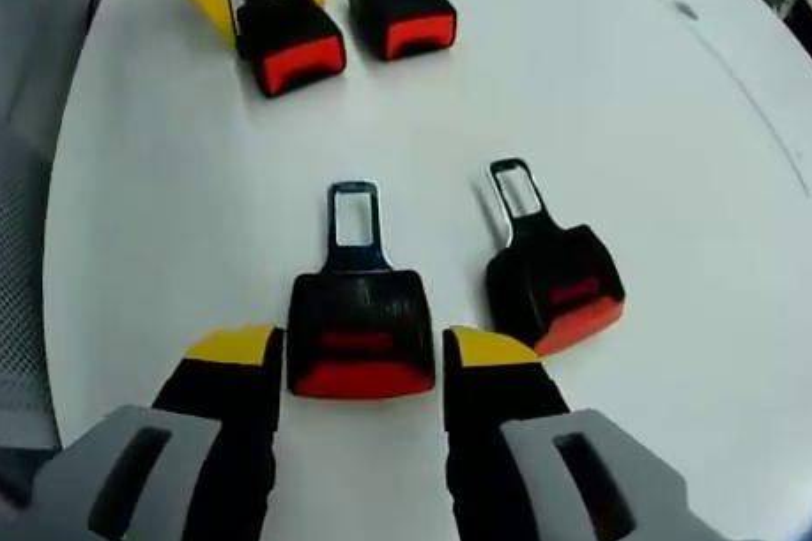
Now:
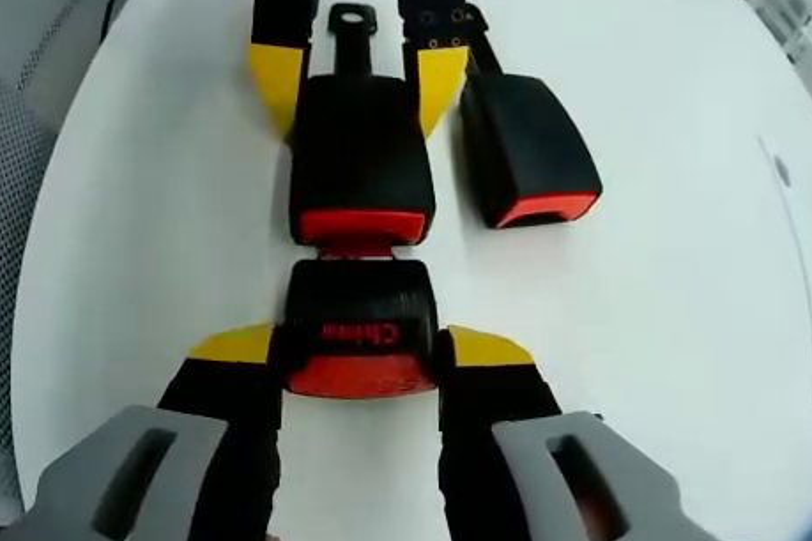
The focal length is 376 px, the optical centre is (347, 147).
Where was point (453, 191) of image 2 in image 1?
[352, 49]
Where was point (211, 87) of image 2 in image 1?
[171, 40]
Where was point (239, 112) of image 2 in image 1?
[194, 46]
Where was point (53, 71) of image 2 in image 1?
[46, 74]
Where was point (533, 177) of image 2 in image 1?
[396, 13]
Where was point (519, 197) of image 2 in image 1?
[389, 23]
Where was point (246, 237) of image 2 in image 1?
[214, 109]
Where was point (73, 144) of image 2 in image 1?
[76, 105]
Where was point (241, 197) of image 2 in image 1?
[206, 89]
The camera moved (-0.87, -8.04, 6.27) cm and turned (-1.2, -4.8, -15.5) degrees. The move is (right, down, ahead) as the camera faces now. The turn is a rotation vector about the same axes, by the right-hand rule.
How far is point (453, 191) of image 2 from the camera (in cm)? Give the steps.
In image 1: (352, 49)
Lens distortion: small
With the camera's turn undone = (352, 49) rotated by (1.2, 4.8, 15.5) degrees = (411, 49)
Parallax in y = 49 − 191 = -142 px
Pixels from centre = 49 − 147 = -98 px
Depth = (focal length × move down − pixels from centre × move ahead) ÷ parallax = (376 × (-8.04) − (-98) × 6.27) ÷ (-142) = (-3023.04 − (-614.46)) ÷ (-142) = -2408.58 ÷ (-142) = 17.0 cm
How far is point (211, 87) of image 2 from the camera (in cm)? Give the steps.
In image 1: (171, 40)
Lens distortion: too large to triangulate
Estimated depth ≈ 19.0 cm
